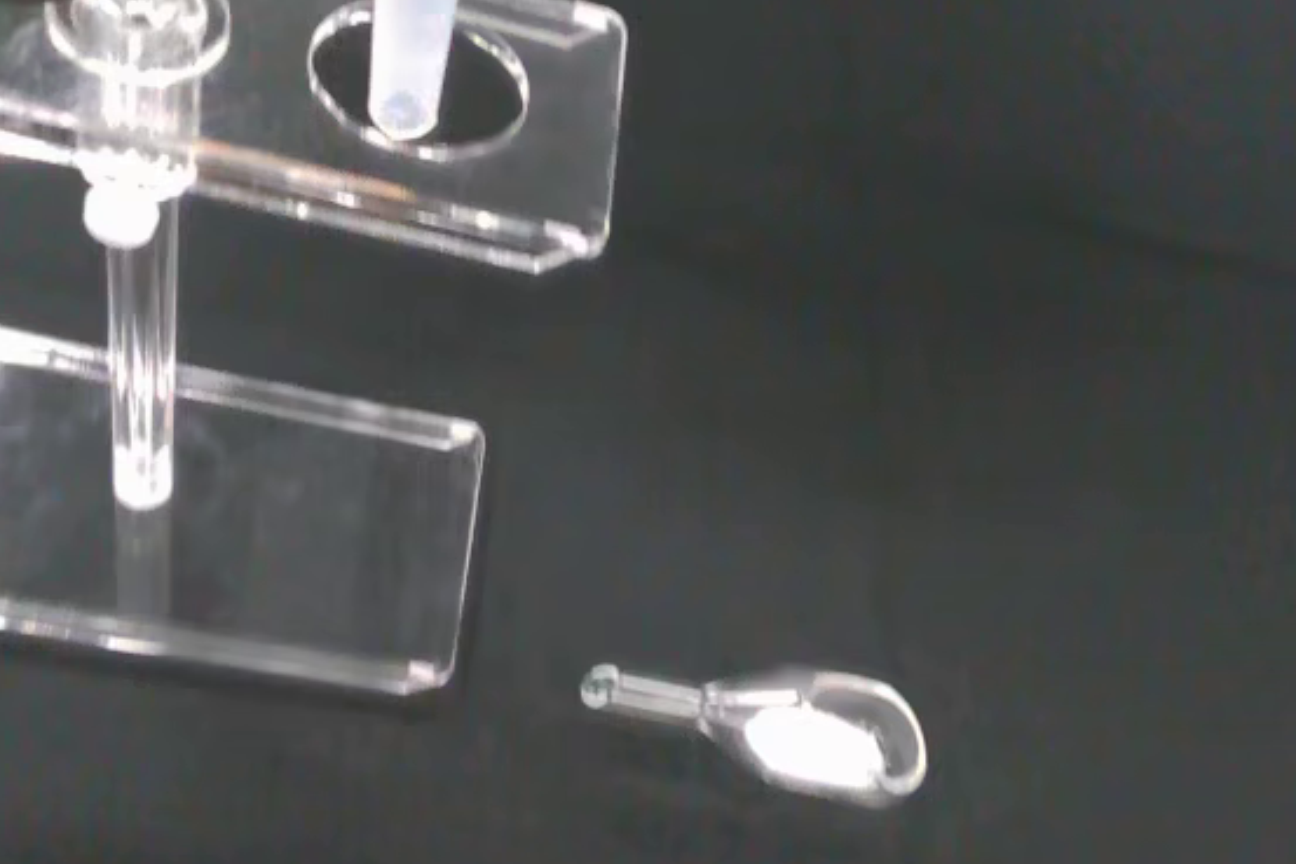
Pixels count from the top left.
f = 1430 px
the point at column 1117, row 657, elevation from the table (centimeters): 0.0
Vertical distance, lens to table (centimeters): 38.8
